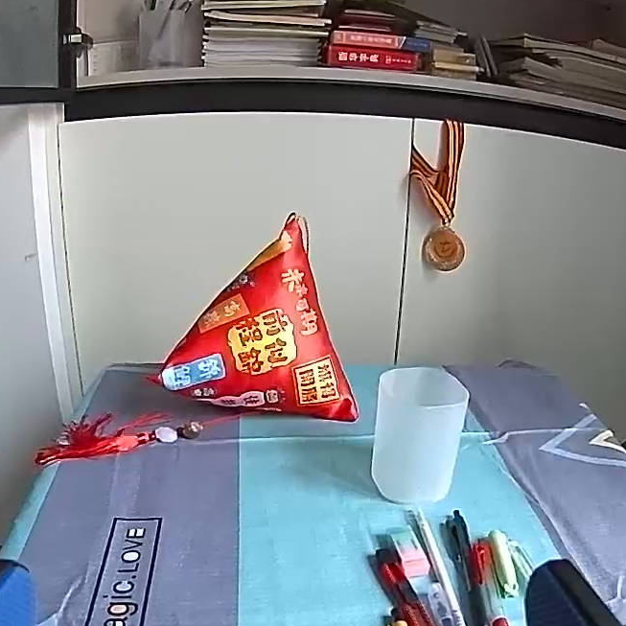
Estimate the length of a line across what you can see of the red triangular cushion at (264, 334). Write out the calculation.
Actual span ≈ 16.0 cm
Edges: (164, 365), (321, 317)
Span in the image = √((321 - 164)² + (365 - 317)²) = 164 px
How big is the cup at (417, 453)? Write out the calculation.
Actual span ≈ 11.7 cm
Edges: (413, 503), (425, 367)
Span in the image = √((425 - 413)² + (503 - 367)²) = 137 px
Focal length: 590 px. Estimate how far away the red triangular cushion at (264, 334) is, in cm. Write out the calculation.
Distance from the camera = focal length · actual span / span in the image = 590 · 16.0 / 164 = 57.6 cm
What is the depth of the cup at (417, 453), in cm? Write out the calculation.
Distance from the camera = focal length · actual span / span in the image = 590 · 11.7 / 137 = 50.4 cm
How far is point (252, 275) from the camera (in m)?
0.57
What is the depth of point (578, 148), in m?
0.80
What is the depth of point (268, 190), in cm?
82.1
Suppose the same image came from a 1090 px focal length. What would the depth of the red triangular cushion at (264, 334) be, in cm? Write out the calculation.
Distance from the camera = focal length · actual span / span in the image = 1090 · 16.0 / 164 = 106.3 cm
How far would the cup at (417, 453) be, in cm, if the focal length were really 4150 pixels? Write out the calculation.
Distance from the camera = focal length · actual span / span in the image = 4150 · 11.7 / 137 = 354.4 cm
